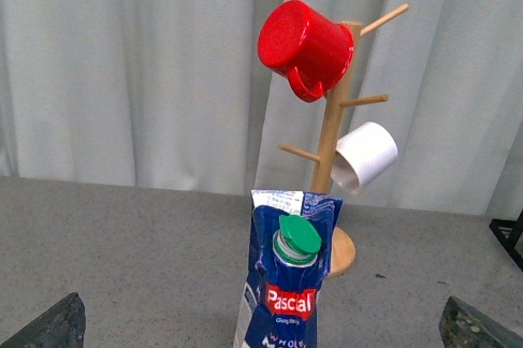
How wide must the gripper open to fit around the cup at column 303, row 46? about 9.1 cm
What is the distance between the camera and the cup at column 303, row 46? about 39.0 cm
